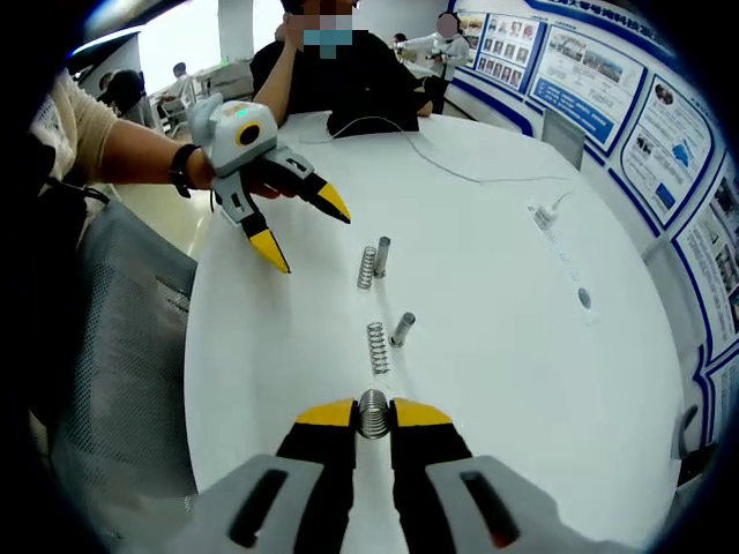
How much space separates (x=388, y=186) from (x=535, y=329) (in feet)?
1.03

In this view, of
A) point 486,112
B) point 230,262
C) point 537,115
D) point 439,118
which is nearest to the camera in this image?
point 230,262

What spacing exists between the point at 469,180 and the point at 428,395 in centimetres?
40.2

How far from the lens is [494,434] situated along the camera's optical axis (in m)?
0.20

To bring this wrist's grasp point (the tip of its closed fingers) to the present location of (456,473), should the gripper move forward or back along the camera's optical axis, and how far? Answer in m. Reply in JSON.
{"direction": "back", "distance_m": 0.078}

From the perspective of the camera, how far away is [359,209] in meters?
0.35

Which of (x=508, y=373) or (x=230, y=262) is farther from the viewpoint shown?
(x=230, y=262)

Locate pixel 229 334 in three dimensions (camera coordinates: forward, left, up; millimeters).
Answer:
(232, 160, -55)

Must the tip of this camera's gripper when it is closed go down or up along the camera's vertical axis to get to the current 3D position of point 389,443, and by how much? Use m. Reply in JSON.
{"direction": "down", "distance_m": 0.087}

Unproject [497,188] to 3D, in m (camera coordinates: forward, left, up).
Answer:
(0.429, -0.253, 0.198)

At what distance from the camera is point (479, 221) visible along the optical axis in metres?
0.36

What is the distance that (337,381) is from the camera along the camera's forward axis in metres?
0.22

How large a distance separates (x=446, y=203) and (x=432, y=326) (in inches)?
8.67

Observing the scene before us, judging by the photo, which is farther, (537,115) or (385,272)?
(537,115)

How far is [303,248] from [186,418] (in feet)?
0.83

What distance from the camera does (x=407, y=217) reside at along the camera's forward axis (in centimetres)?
34.7

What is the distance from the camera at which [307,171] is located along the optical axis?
23.5 cm

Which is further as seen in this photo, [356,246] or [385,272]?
[356,246]

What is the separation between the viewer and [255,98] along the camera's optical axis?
39.5 centimetres

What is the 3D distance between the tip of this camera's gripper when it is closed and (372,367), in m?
0.11

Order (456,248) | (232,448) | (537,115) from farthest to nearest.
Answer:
(537,115) → (456,248) → (232,448)

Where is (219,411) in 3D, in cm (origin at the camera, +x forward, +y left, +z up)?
(18.7, 15.7, -12.9)

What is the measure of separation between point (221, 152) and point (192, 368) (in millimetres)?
227

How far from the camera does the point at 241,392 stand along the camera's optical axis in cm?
20.1

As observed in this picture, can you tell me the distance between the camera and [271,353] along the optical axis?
8.95 inches

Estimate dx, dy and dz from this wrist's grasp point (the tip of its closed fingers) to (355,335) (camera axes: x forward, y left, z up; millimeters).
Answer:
(123, 24, 9)

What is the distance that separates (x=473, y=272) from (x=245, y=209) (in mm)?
283
